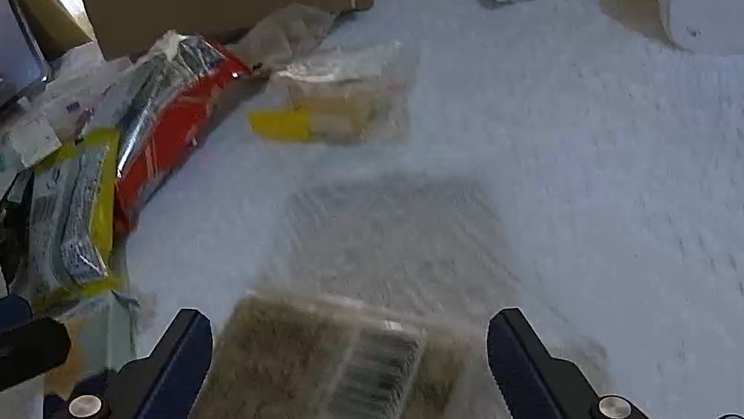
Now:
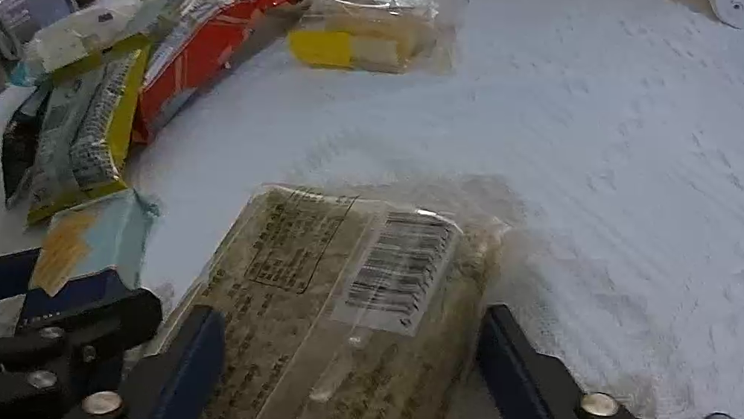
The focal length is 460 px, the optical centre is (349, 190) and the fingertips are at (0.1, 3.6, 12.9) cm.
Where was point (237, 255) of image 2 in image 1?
[230, 359]
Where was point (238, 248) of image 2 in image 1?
[229, 352]
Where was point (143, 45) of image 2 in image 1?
[112, 137]
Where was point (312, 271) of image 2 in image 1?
[297, 377]
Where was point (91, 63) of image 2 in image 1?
[67, 153]
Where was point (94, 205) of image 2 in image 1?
[87, 306]
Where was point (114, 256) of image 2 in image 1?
[108, 356]
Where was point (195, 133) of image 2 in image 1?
[172, 220]
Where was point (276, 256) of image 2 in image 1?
[264, 361]
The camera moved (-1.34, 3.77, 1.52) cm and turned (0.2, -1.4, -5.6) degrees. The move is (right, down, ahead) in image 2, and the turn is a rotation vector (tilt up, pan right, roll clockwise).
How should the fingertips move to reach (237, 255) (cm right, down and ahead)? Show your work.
Same point in image 1: (230, 359)
Lens distortion: too large to triangulate
Estimated depth ≈ 13.8 cm
Right of the camera = (x - centre x) × depth / focal length = (237 - 349) × 13.8 / 460 = -3.4 cm
Down from the camera = (y - centre y) × depth / focal length = (255 - 190) × 13.8 / 460 = 1.9 cm
From the fingertips = (right, down, depth) - fingertips = (-3.4, 1.9, 13.8) - (0.1, 3.6, 12.9) = (-3.5, -1.7, 0.9) cm
Between the fingers? maybe
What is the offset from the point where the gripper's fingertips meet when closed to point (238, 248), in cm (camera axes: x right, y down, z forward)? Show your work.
Same point in image 1: (229, 352)
Lens distortion: too large to triangulate
Estimated depth ≈ 14.1 cm
Right of the camera = (x - centre x) × depth / focal length = (238 - 349) × 14.1 / 460 = -3.4 cm
Down from the camera = (y - centre y) × depth / focal length = (248 - 190) × 14.1 / 460 = 1.8 cm
From the fingertips = (right, down, depth) - fingertips = (-3.4, 1.8, 14.1) - (0.1, 3.6, 12.9) = (-3.5, -1.8, 1.2) cm
Between the fingers? no
